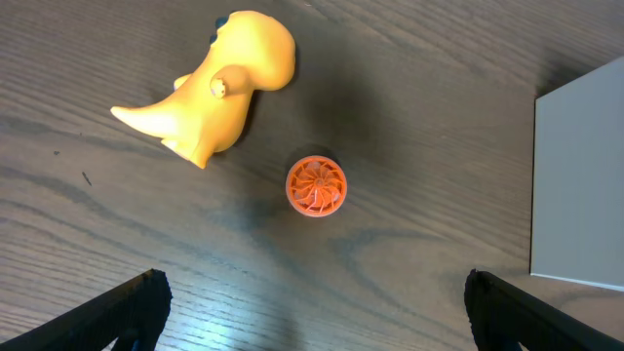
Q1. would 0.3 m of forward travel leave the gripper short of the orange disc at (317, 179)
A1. no

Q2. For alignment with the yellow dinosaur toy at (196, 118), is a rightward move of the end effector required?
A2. no

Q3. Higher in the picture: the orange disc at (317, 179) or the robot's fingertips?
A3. In the picture, the orange disc at (317, 179) appears higher than the robot's fingertips.

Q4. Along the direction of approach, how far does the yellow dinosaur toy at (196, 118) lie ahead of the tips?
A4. That'd be 6 in.

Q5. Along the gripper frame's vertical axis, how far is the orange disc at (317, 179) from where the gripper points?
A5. Go 2 in down.

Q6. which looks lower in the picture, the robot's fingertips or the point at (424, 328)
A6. In the picture, the point at (424, 328) appears lower than the robot's fingertips.

